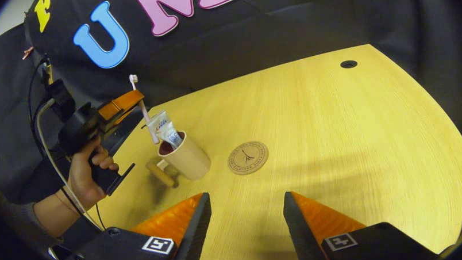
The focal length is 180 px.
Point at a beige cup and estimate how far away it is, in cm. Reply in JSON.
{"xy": [187, 157], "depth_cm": 33.3}
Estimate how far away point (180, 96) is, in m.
0.82
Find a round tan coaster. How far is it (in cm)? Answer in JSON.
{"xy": [248, 157], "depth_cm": 34.7}
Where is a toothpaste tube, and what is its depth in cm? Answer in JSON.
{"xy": [161, 123], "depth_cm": 33.7}
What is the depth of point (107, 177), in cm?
22.0
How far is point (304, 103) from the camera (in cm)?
40.6
